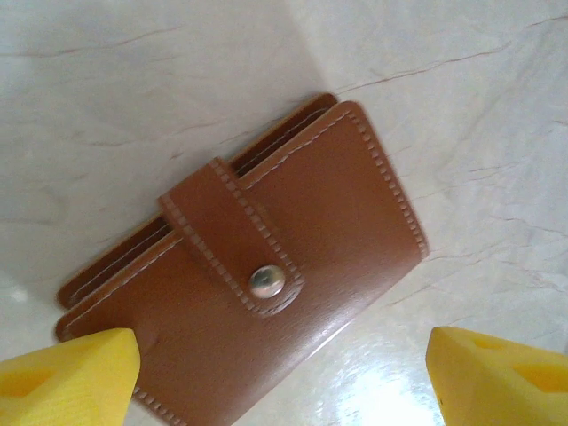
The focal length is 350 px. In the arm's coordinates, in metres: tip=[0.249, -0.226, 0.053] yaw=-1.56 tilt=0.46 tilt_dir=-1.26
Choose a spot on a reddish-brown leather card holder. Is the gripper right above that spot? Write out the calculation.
Reddish-brown leather card holder: pixel (311, 204)
Where the gripper would land: (259, 314)
Gap right in the image ≈ 0.019 m
Gap up in the image ≈ 0.032 m
Image right, in the arm's axes = (cos(yaw), sin(yaw)) = (cos(-1.56), sin(-1.56)) = (0.011, -1.000)
Image up, in the arm's axes = (-sin(yaw), cos(yaw)) = (1.000, 0.011)
Move = gap right × image right + gap up × image up = 0.019 × (0.011, -1.000) + 0.032 × (1.000, 0.011) = (0.032, -0.019) m
Goal = tip + move = (0.249, -0.226) + (0.032, -0.019) = (0.281, -0.245) m
Distance to move = √(0.032² + (-0.019)²) = 0.037 m
Lined up (within 0.02 m)? 0.037 ≥ 0.02, so no
